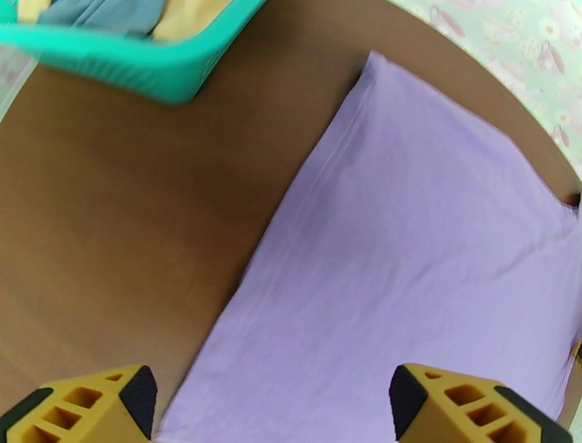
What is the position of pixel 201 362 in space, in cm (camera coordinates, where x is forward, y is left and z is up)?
(18.9, 5.3, -9.0)

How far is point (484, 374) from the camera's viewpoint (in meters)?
0.232

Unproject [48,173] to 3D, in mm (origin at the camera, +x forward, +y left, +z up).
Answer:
(185, 183, 45)

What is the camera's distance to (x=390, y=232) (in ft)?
0.758

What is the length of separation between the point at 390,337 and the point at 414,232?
87 millimetres

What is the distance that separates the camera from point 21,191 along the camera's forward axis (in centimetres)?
17.7

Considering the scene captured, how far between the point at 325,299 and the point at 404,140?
15.5 centimetres

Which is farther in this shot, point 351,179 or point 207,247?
point 351,179

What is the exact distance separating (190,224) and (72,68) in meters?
0.181

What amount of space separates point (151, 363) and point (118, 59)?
18.5 cm

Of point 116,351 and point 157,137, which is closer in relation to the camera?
point 116,351

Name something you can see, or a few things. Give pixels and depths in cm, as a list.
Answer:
- basket (145, 69): 11.4 cm

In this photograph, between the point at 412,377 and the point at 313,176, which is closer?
the point at 412,377

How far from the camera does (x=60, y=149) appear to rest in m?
0.189

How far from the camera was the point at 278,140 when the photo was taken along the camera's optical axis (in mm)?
224

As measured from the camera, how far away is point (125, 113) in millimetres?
204

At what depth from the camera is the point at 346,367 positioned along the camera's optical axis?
20.8 cm

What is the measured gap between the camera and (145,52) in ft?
0.353
